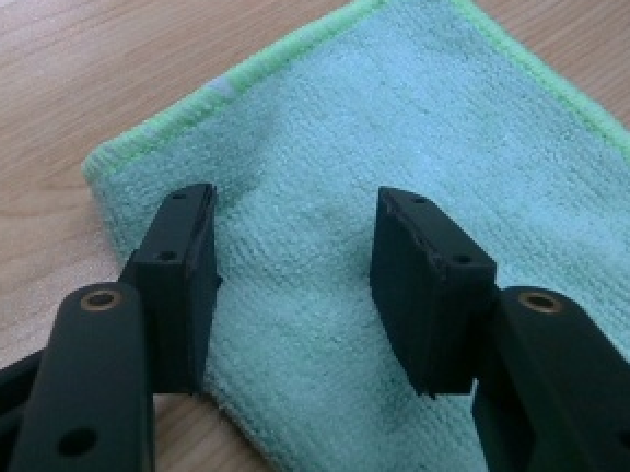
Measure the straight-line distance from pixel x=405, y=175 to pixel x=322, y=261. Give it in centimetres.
Estimated: 3.2 centimetres.
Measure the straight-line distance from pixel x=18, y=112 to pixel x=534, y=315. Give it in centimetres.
Estimated: 12.4 centimetres.
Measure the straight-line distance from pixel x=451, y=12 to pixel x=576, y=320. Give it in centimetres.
Estimated: 11.5 centimetres.
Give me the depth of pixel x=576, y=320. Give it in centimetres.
Roughly 7.1 centimetres.
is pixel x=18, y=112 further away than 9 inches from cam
No
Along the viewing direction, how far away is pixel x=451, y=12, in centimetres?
About 15.2 centimetres from the camera.
